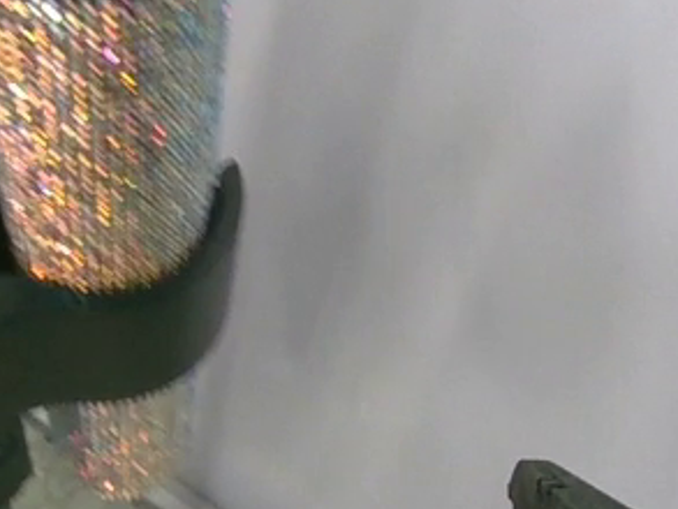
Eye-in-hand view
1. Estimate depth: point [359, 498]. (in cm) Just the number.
44.6
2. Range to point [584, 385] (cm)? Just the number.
32.2
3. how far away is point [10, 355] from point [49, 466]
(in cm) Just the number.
33.8
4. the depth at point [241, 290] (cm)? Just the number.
39.0
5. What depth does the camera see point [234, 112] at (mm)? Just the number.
326
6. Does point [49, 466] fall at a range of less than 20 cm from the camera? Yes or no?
No.
